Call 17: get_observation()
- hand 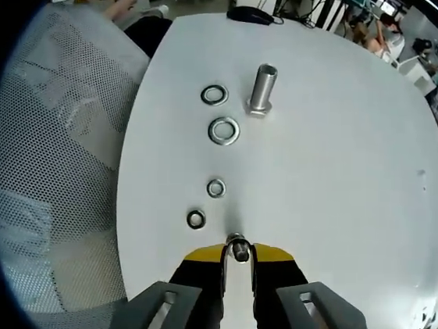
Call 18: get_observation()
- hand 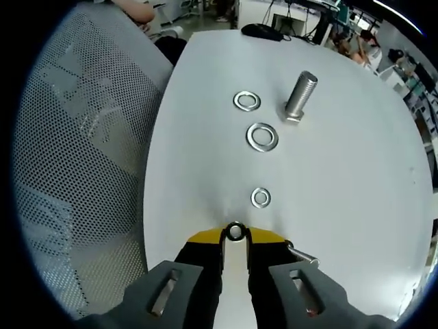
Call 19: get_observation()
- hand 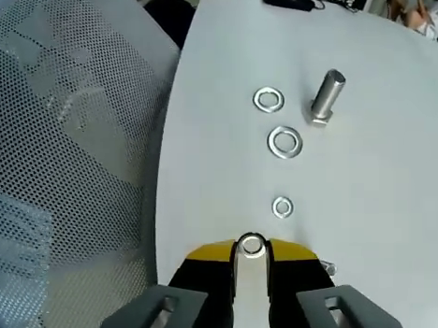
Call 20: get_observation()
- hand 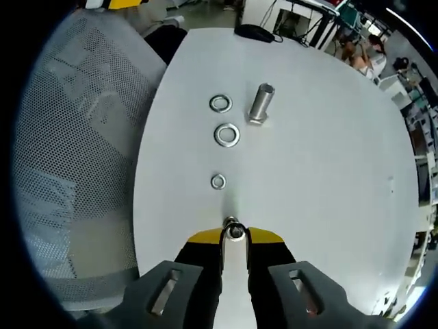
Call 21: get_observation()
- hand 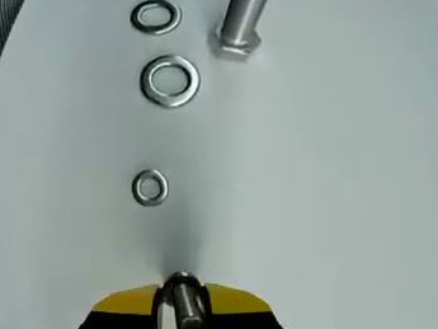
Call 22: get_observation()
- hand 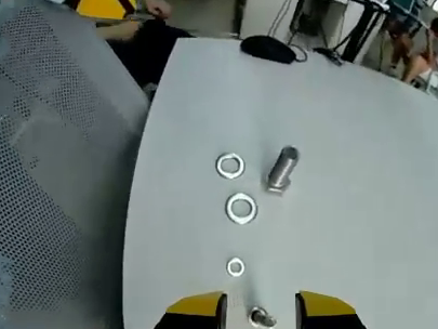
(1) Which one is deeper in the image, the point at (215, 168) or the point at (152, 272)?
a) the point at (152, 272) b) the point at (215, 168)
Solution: b) the point at (215, 168)
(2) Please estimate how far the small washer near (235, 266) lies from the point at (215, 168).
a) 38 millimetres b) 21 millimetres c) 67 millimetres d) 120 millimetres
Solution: d) 120 millimetres
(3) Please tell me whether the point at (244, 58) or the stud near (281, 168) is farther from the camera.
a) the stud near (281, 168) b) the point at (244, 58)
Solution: b) the point at (244, 58)
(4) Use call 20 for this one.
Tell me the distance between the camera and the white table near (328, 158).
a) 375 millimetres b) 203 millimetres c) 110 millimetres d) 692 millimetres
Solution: b) 203 millimetres
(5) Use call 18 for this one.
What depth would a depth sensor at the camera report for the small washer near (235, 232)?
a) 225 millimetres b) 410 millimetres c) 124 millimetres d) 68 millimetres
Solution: c) 124 millimetres
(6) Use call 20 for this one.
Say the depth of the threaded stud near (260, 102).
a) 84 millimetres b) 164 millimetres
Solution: b) 164 millimetres
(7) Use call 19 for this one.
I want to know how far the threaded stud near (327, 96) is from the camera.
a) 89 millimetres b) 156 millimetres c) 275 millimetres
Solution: b) 156 millimetres
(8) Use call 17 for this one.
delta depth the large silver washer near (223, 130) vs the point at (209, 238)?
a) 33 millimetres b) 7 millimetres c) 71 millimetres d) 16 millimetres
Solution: a) 33 millimetres
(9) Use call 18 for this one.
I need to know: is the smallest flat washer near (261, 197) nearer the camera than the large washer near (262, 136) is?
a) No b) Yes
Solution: b) Yes
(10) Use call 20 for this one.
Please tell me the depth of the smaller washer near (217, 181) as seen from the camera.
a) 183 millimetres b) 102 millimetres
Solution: a) 183 millimetres
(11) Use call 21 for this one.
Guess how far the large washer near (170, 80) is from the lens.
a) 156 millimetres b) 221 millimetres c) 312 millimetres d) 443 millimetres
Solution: a) 156 millimetres
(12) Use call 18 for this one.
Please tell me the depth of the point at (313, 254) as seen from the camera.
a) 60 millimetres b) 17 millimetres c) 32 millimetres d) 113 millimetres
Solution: d) 113 millimetres
